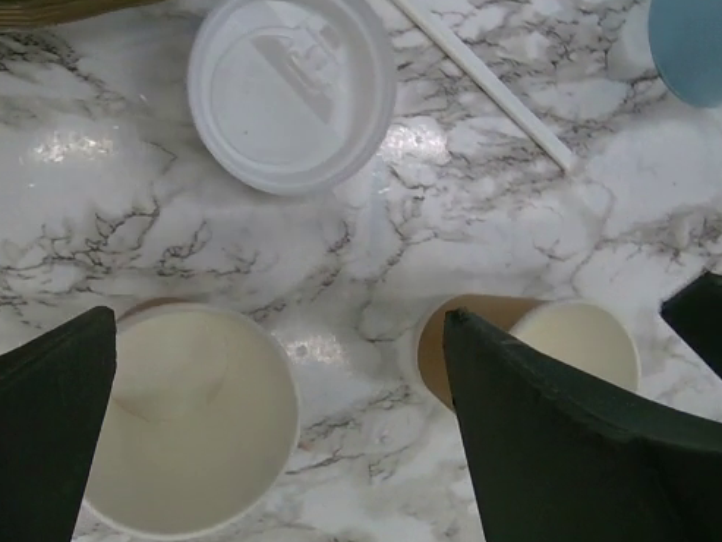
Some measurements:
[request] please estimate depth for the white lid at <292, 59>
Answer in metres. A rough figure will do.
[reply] approx. 0.25 m
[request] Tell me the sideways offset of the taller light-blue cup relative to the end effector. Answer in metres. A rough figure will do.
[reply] 0.25 m right
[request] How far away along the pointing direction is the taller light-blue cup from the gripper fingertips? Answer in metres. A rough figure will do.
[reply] approx. 0.24 m
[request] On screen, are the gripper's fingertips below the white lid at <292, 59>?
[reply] yes
